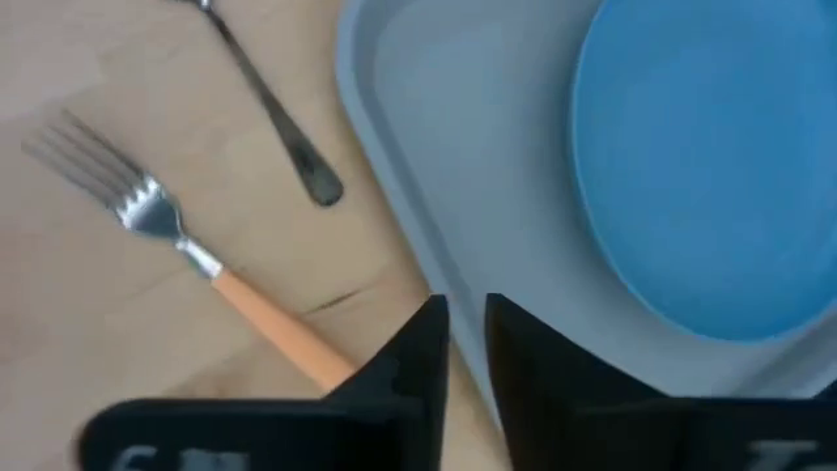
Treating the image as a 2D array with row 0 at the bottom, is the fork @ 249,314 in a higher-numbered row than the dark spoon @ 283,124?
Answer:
no
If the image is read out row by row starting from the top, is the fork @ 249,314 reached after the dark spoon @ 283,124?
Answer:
yes
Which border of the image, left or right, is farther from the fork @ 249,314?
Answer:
right
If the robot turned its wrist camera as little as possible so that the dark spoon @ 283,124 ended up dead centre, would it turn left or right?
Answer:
left
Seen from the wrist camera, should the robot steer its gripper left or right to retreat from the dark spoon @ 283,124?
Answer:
right
